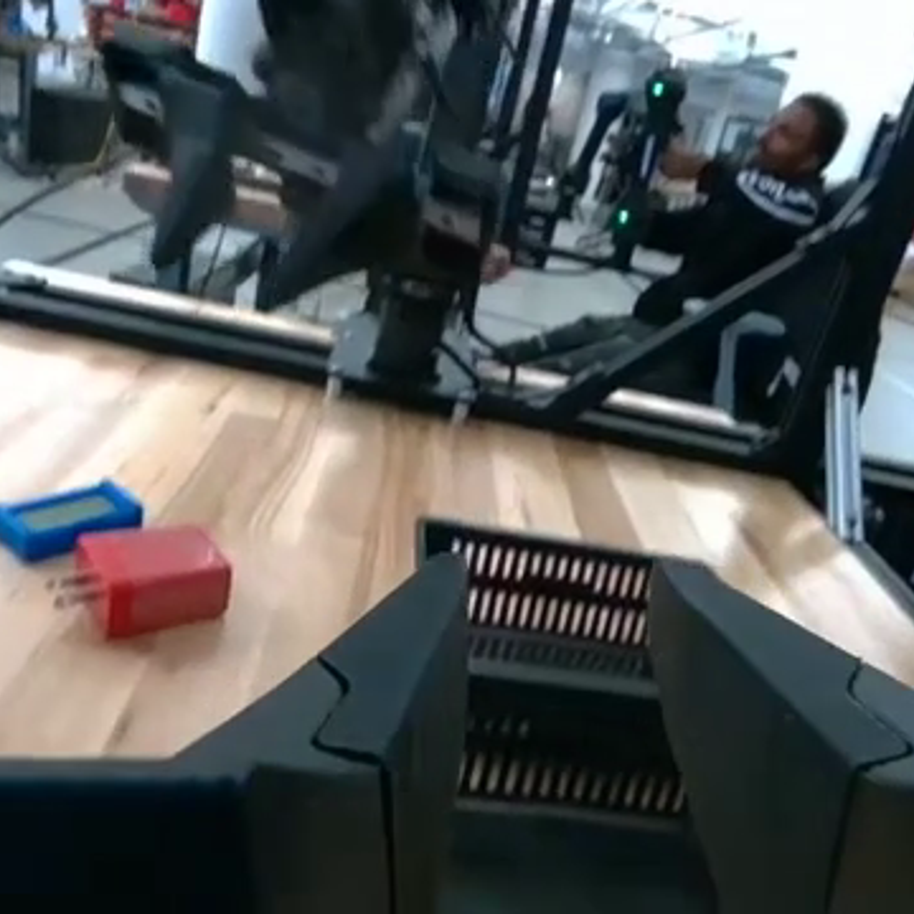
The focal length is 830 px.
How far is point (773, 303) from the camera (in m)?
0.723
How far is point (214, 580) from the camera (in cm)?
38.2
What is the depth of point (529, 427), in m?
0.747
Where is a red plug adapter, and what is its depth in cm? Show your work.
Pixel: (156, 572)
Edge pixels: (83, 589), (228, 568)
Size in the image = √((228 − 83)² + (589 − 568)²) = 147 px
Physical size ≈ 6.4 cm
Depth = focal length × physical size ÷ size in the image = 830 × 6.4 ÷ 147 = 36.1 cm
